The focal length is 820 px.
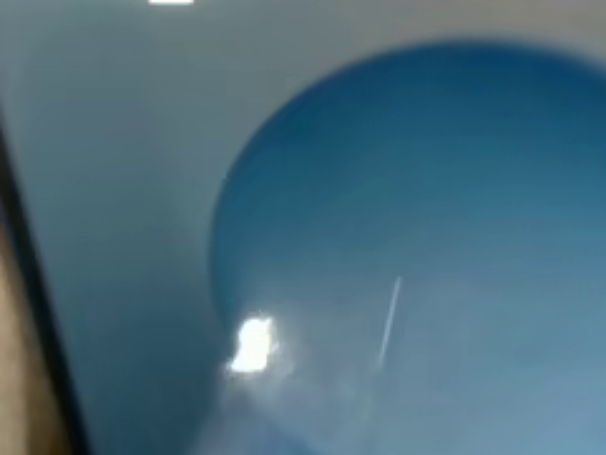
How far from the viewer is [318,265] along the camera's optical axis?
66 mm

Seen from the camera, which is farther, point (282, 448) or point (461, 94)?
point (282, 448)

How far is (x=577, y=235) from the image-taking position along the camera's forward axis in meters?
0.060

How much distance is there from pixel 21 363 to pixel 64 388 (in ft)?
0.039

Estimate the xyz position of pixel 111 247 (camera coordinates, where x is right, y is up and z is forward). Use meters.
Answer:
(-0.015, -0.002, 0.069)

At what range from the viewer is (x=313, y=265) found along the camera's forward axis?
66 mm

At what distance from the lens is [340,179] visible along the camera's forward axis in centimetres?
6.1

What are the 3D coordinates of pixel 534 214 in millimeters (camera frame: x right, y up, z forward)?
(17, 1, 60)

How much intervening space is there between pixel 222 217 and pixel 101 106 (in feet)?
0.037

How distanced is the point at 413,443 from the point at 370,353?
0.011 meters

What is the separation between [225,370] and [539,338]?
0.089ft

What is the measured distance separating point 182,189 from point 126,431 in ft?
0.089

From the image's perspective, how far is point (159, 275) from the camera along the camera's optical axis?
6.9 cm

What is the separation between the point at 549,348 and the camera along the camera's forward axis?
0.065 m

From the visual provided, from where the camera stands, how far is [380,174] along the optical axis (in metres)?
0.060

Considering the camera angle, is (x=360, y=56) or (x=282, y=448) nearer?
(x=360, y=56)

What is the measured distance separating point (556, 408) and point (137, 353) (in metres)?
0.037

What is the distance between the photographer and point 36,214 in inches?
2.69

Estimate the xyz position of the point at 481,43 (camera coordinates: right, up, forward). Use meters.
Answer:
(0.012, 0.012, 0.054)

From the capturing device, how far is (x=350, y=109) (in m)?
0.058
